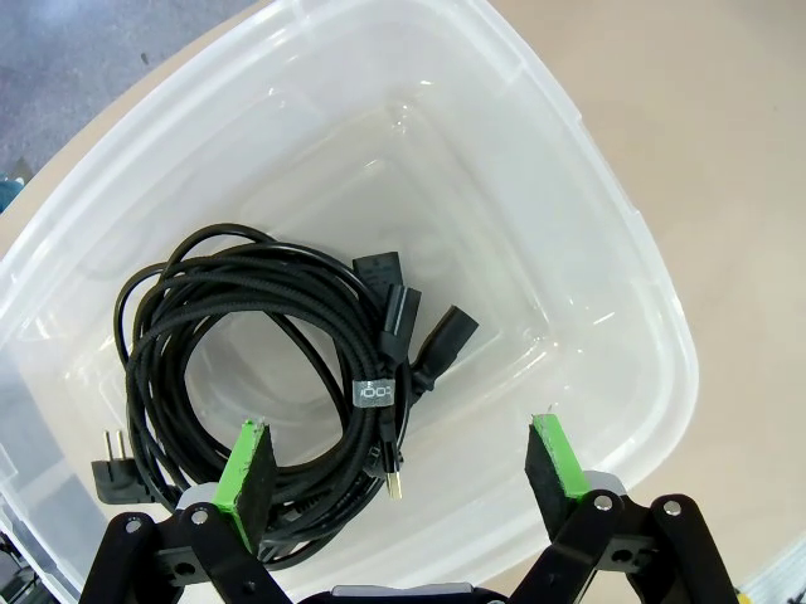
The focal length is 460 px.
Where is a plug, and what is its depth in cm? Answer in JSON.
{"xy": [441, 349], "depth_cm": 21.8}
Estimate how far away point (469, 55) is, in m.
0.137
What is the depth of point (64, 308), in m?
0.201
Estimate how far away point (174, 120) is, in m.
0.139
